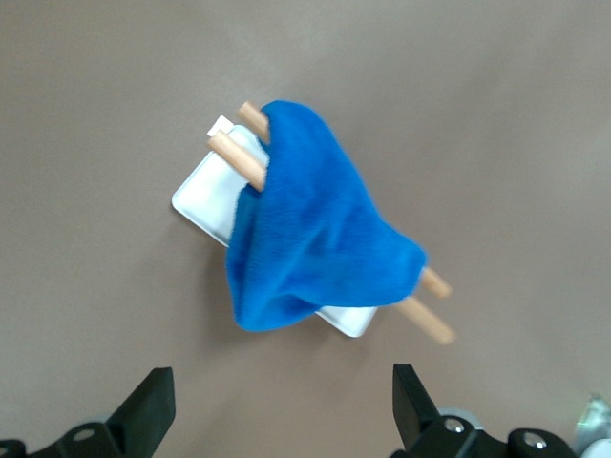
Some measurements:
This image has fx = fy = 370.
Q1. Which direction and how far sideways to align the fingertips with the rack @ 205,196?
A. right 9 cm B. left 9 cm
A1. B.

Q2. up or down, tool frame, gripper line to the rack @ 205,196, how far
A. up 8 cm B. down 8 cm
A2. A.

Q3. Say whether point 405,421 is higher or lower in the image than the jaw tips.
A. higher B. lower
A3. B.

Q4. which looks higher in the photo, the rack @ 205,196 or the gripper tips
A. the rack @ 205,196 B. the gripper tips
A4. A.

